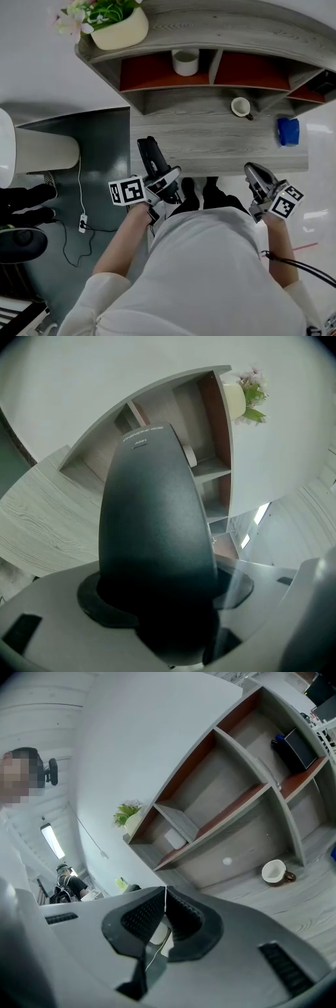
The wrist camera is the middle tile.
what is distance of the telephone seen at (154, 514) to the camera
Use inches. Tell me briefly.
Answer: Roughly 2.8 in from the viewpoint.
Is it the case that the point at (251, 479) lies farther from the camera than the point at (94, 530)? (Y/N)
Answer: Y
Quick one: depth of the point at (119, 551)? Use inches. Tell me briefly.
Answer: Around 2.6 in.
How far do you reckon the point at (203, 446) is from the telephone seen at (154, 514)? Use inches. Tell me briefly.
Answer: Straight line: 16.2 in.
If I'm looking through this camera, how far away is the point at (249, 540)? Use inches. Tell me briefly.
Answer: That's 120.8 in.
